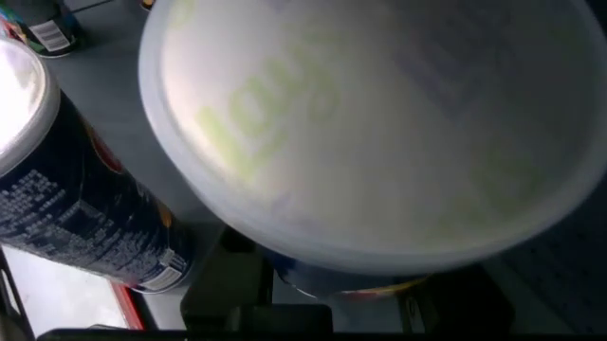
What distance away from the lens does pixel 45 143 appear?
0.10 m

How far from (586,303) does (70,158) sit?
14.36 inches

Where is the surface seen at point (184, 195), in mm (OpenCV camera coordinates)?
(-114, 25, 306)

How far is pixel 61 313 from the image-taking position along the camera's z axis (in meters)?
0.27

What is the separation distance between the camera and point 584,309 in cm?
25.6

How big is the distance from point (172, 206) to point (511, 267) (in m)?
0.33

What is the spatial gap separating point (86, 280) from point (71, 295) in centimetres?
1.6

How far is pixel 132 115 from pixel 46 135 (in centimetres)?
27.4

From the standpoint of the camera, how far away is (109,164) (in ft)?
0.47

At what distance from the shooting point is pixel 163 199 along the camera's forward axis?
0.996 feet

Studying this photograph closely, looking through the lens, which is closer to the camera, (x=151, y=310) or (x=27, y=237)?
(x=27, y=237)

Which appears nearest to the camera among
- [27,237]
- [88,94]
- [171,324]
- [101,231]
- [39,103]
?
[39,103]

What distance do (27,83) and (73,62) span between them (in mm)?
362

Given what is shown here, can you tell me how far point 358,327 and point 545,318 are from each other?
173 mm

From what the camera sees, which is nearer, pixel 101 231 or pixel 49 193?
pixel 49 193

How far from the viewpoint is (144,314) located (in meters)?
0.26

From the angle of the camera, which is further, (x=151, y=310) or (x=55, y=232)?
(x=151, y=310)

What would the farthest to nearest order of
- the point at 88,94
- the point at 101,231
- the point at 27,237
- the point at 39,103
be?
1. the point at 88,94
2. the point at 101,231
3. the point at 27,237
4. the point at 39,103

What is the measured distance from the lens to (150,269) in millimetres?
211

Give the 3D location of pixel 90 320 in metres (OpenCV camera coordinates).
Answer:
(-0.179, 0.128, 0.266)

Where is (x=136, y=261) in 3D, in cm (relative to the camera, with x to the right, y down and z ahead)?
(-10.1, 5.6, 19.1)

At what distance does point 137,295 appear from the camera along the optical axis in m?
0.26

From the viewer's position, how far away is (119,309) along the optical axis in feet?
0.87
